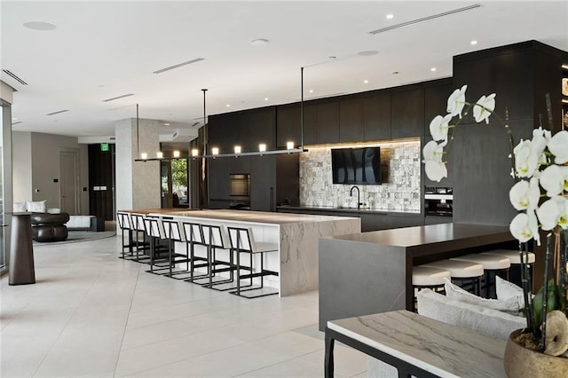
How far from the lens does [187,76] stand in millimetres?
7453

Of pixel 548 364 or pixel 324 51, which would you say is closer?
pixel 548 364

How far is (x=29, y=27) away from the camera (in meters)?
4.97

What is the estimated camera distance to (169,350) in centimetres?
433

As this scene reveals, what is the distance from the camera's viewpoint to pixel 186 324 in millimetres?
5105

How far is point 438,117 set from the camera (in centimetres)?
156

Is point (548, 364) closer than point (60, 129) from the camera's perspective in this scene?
Yes

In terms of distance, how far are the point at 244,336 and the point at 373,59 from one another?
3856 millimetres

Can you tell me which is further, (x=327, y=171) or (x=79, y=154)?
(x=79, y=154)

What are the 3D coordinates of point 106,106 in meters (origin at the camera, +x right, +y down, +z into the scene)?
(-3.66, -1.72, 10.35)

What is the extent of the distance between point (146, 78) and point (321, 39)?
321 centimetres

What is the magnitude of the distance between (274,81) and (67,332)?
187 inches

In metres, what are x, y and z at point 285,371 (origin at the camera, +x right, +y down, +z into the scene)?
(0.01, 1.39, 3.82)

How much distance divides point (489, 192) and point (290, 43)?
2.98m

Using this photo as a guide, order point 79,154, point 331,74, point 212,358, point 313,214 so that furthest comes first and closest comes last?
point 79,154
point 313,214
point 331,74
point 212,358

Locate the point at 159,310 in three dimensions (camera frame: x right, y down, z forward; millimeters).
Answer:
(-1418, 1377, 5688)

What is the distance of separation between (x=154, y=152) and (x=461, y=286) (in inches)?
358

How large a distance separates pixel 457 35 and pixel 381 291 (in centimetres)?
305

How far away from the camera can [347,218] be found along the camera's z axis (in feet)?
23.7

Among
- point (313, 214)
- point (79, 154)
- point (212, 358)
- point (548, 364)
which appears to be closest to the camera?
point (548, 364)

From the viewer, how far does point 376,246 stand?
4180mm

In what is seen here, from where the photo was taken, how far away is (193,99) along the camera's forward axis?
9594 mm

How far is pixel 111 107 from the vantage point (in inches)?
418
